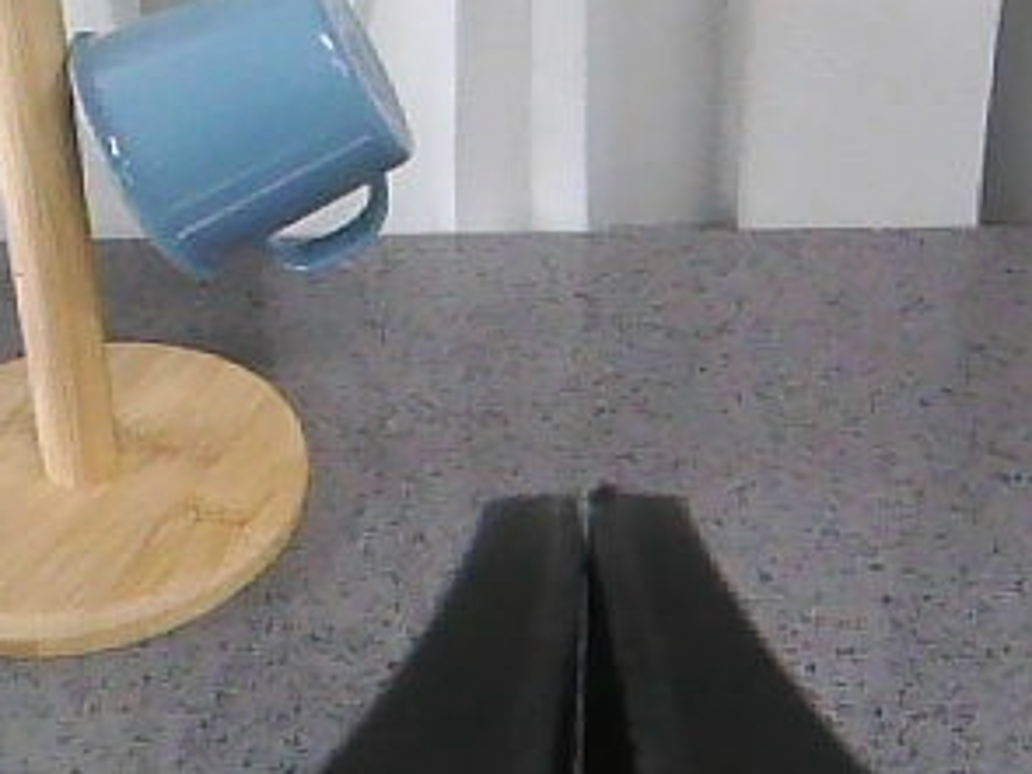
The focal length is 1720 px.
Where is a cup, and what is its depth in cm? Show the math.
Pixel: (243, 106)
Edges: (122, 184), (385, 77)
Apparent size = √((385 - 122)² + (184 - 77)²) = 284 px
Real size ≈ 7.4 cm
Distance from the camera = focal length × real size / apparent size = 1720 × 7.4 / 284 = 44.8 cm
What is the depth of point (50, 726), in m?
0.45
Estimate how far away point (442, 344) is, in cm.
60.2
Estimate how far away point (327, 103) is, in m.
0.45
